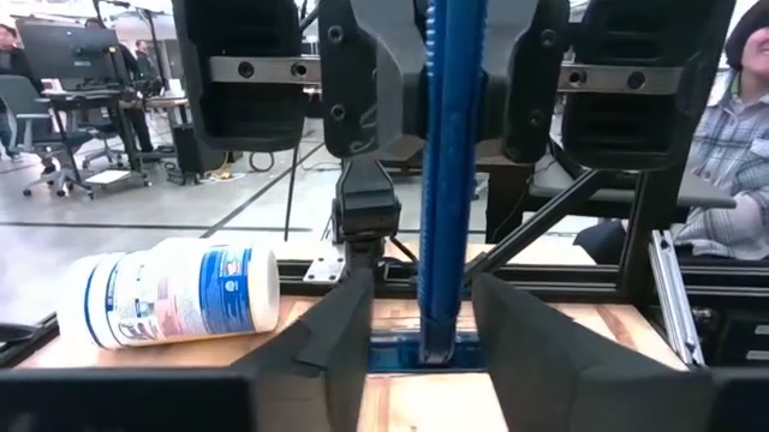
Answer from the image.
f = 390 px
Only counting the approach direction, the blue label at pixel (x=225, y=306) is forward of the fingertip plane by 26.1 centimetres.
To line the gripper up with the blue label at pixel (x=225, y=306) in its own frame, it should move 18.5 centimetres left and 17.4 centimetres down.
